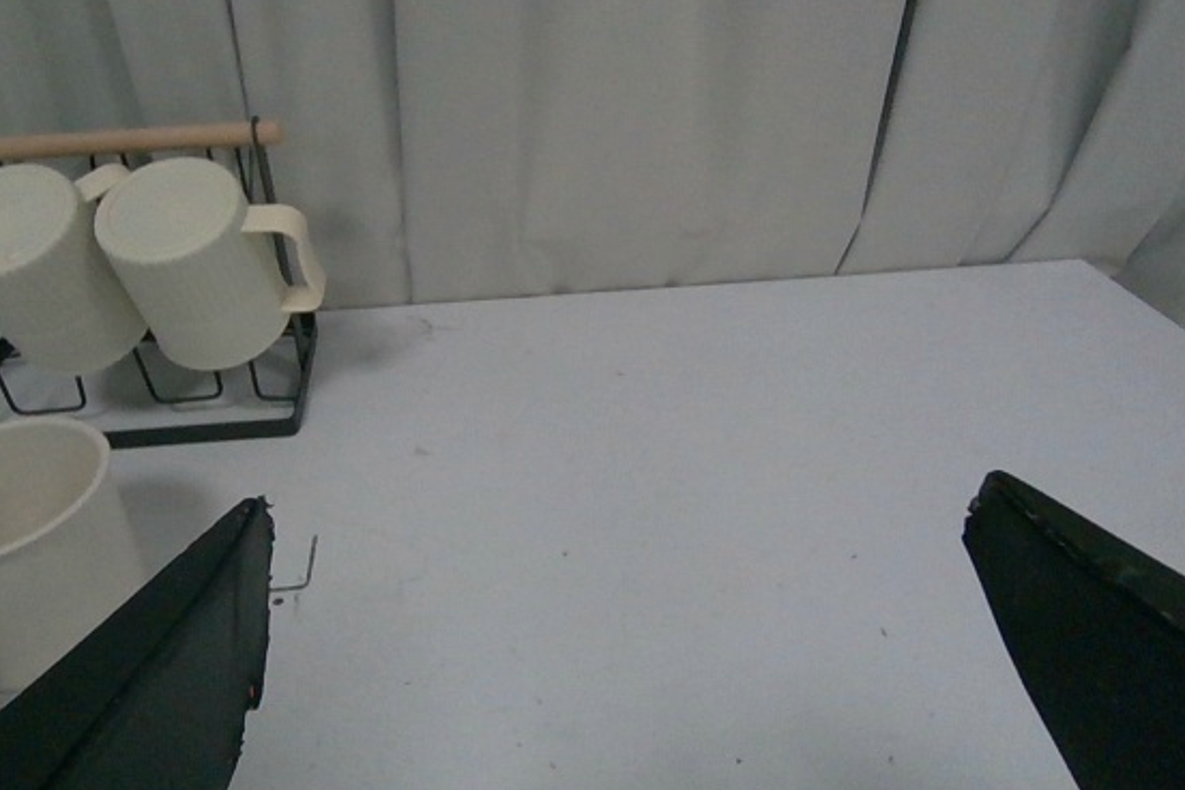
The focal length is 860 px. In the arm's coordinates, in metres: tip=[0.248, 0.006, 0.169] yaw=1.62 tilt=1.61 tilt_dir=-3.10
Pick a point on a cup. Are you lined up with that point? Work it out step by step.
Cup: pixel (16, 557)
Where the gripper would land if lowered vertically: below the picture
Error right in the picture ≈ -0.207 m
Error up in the picture ≈ 0.167 m
Picture right, in the arm's axes = (cos(yaw), sin(yaw)) = (cos(1.62), sin(1.62)) = (-0.049, 0.999)
Picture up, in the arm's axes = (-sin(yaw), cos(yaw)) = (-0.999, -0.049)
Move = error right × picture right + error up × picture up = -0.207 × (-0.049, 0.999) + 0.167 × (-0.999, -0.049) = (-0.157, -0.215) m
New position = tip + move = (0.248, 0.006) + (-0.157, -0.215) = (0.091, -0.209) m
Distance to move = √((-0.157)² + (-0.215)²) = 0.266 m
Lined up (within 0.02 m)? 0.266 ≥ 0.02, so no
